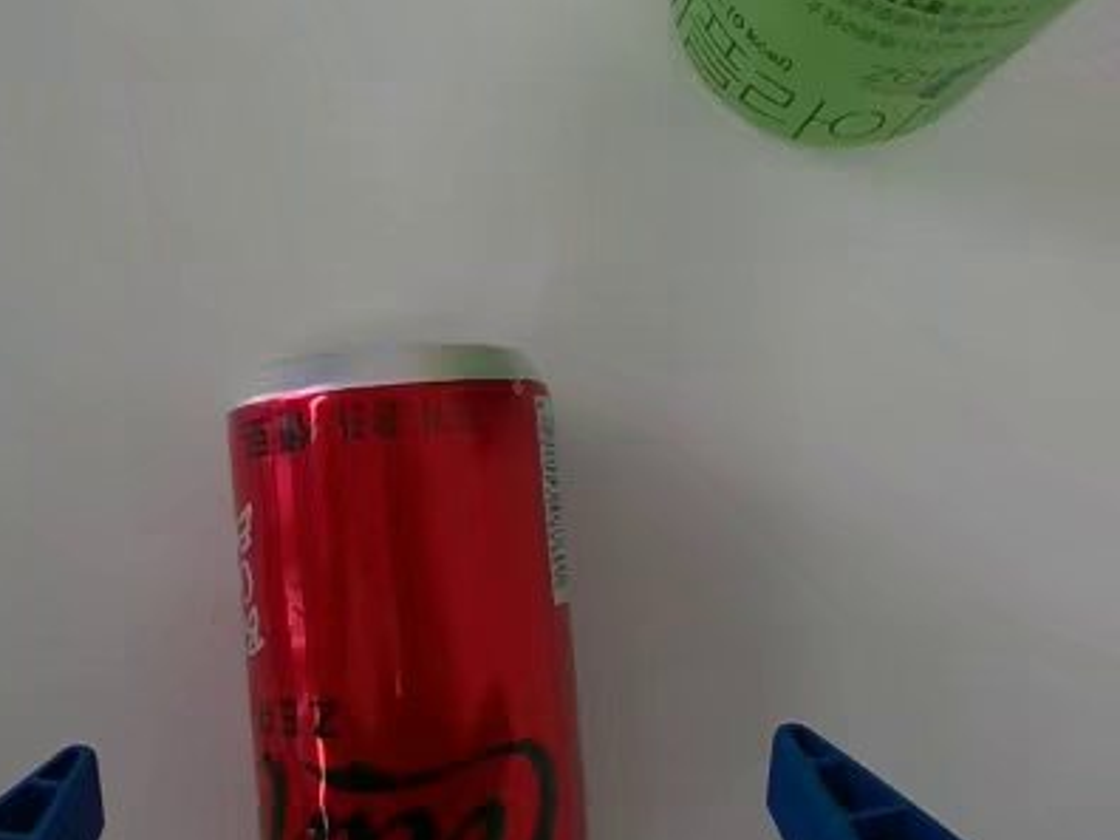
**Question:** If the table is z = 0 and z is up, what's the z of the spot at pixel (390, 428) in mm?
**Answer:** 53

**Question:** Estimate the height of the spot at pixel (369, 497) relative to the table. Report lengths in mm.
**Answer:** 53

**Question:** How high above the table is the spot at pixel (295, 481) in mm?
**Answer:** 50

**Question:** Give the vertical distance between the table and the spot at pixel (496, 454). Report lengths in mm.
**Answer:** 48

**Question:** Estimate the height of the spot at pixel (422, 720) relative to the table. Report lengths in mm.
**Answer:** 53

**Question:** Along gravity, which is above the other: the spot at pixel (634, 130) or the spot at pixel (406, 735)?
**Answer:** spot at pixel (406, 735)

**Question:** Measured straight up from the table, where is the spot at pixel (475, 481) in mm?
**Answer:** 50

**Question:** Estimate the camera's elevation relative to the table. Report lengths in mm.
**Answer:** 210

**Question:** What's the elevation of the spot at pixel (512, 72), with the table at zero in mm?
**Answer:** 0

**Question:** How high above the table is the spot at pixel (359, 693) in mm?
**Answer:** 53

